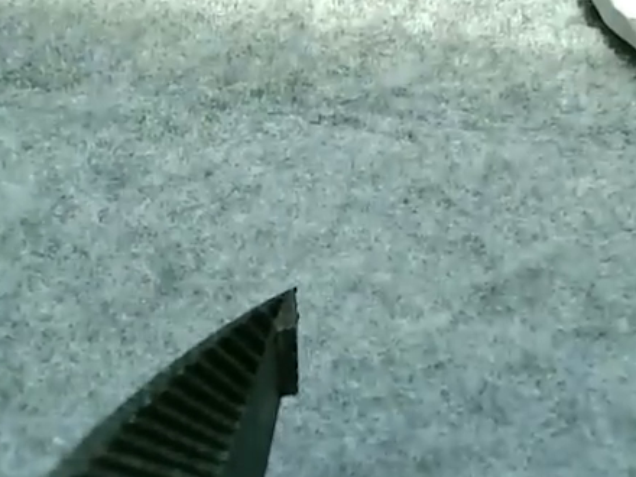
* **nearer of pixel <412, 26> and pixel <421, 377>:** pixel <421, 377>
* **lens-to-pixel <65, 247> distance:** 165 mm
* **sensor-to-pixel <508, 55> distance:** 168 mm
* **estimated depth of pixel <275, 106>:** 170 mm
